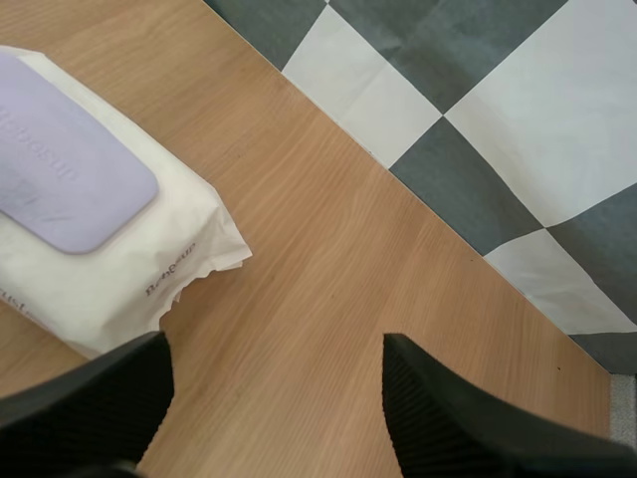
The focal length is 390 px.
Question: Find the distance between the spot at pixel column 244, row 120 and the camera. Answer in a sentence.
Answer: From the viewpoint of this photo, the spot at pixel column 244, row 120 is 36 cm away.

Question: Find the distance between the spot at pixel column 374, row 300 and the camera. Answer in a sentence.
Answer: From the viewpoint of this photo, the spot at pixel column 374, row 300 is 35 cm away.

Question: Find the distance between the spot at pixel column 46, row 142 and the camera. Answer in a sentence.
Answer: From the viewpoint of this photo, the spot at pixel column 46, row 142 is 20 cm away.

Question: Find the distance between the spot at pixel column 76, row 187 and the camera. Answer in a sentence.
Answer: From the viewpoint of this photo, the spot at pixel column 76, row 187 is 20 cm away.

